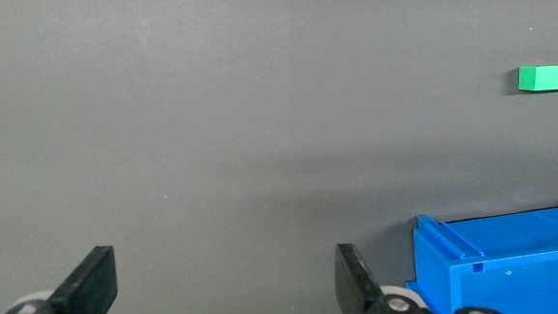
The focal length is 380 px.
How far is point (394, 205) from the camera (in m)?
0.604
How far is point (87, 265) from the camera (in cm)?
13.1
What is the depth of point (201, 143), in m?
0.583
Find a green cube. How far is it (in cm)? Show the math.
Pixel: (539, 79)
Opposite edges: (537, 66), (537, 91)
Size in the image = 91 - 66 = 25 px
Actual size ~ 3.8 cm
Depth = focal length * actual size / size in the image = 380 * 3.8 / 25 = 57.8 cm
